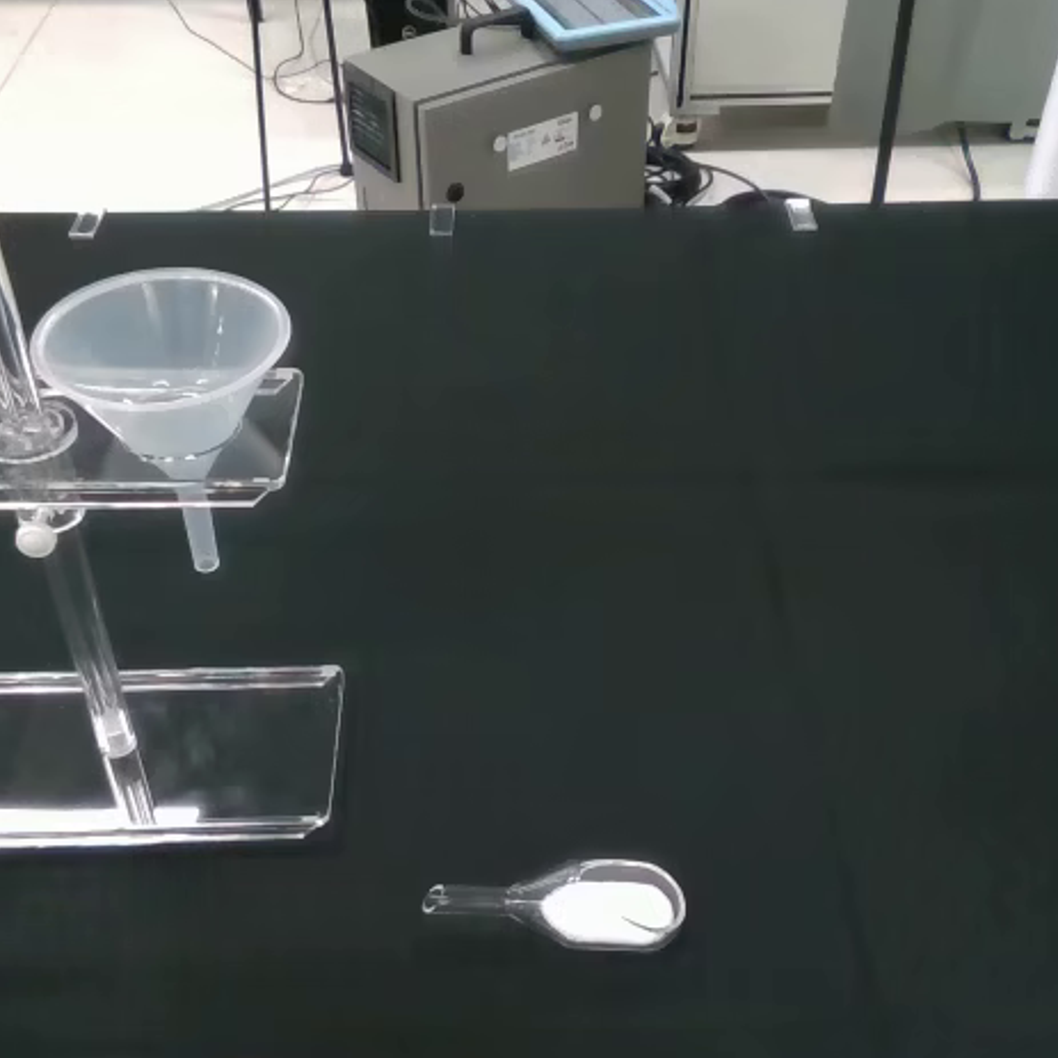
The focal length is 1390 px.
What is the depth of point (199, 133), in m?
2.655
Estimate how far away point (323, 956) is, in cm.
56.2
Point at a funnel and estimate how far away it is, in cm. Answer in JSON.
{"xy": [167, 353], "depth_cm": 52.5}
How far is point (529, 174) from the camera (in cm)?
195.8
